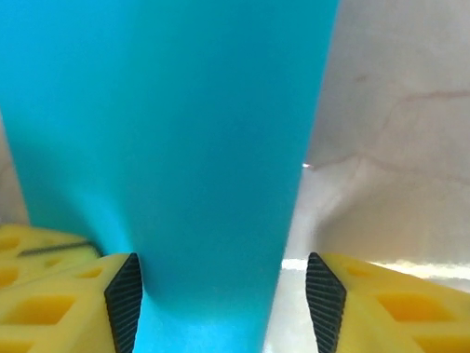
| forward end effector travel left to the teal paper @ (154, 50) (mm) | 8 |
| lateral correction for the teal paper | left |
| vertical error from the tool axis to the teal paper, wrist view (mm) | 54 up |
